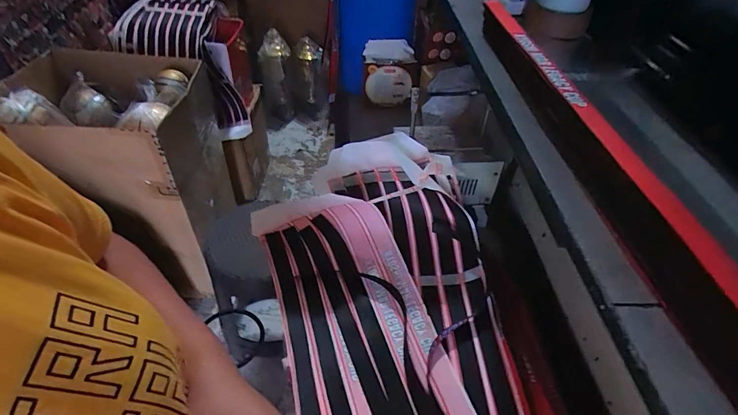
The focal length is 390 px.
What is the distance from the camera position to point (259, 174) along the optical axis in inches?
73.68

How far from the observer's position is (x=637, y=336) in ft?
0.837

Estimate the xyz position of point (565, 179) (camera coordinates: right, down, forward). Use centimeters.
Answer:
(17.9, -2.6, 35.3)

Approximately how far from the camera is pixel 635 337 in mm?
255

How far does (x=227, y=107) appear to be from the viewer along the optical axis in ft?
5.297

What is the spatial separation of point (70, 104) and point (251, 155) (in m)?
0.698

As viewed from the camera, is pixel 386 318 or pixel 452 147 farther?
pixel 452 147

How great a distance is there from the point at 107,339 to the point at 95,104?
4.245 feet

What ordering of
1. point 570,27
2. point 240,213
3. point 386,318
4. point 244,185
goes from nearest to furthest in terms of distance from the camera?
point 386,318
point 570,27
point 240,213
point 244,185

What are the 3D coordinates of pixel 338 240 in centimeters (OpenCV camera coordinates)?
(-5.0, 5.4, 63.2)

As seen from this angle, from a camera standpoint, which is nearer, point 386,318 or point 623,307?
point 623,307

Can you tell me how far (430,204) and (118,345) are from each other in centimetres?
47.4

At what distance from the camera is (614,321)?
0.267m

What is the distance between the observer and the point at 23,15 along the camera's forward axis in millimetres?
1320

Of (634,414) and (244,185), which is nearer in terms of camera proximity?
(634,414)

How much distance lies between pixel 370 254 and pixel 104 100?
1127mm

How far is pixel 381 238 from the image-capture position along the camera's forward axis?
2.075 feet

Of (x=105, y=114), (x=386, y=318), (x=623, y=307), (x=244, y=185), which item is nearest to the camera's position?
(x=623, y=307)

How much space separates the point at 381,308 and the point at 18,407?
1.443ft

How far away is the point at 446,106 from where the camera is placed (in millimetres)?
770

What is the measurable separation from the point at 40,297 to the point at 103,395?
0.061m

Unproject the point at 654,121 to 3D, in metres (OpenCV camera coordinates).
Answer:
(0.377, -0.114, 0.510)

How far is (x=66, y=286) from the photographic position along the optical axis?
0.701 feet
